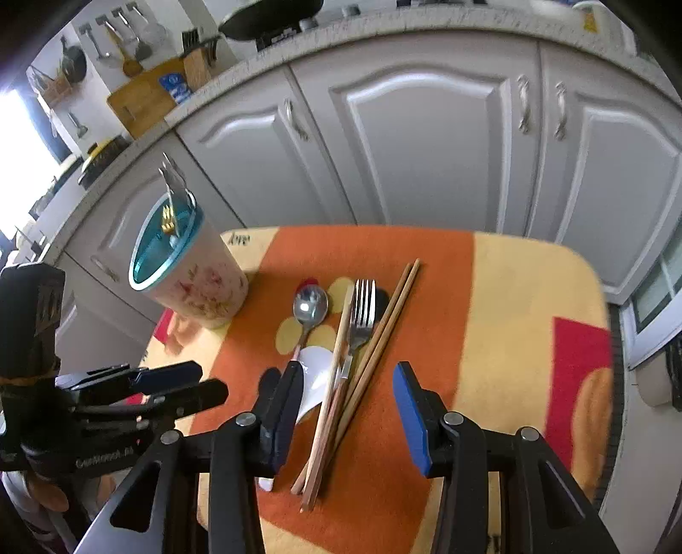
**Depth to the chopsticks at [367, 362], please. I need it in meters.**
About 0.218 m

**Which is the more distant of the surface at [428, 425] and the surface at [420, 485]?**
The surface at [420, 485]

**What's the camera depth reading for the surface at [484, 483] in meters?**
About 0.048 m

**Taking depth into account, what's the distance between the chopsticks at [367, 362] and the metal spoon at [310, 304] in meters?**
About 0.079 m

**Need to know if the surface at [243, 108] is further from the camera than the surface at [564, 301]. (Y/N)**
Y

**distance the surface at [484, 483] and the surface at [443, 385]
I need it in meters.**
About 0.150 m

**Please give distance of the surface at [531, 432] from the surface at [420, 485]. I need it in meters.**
About 0.129 m

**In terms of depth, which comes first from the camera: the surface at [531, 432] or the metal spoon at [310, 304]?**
The surface at [531, 432]

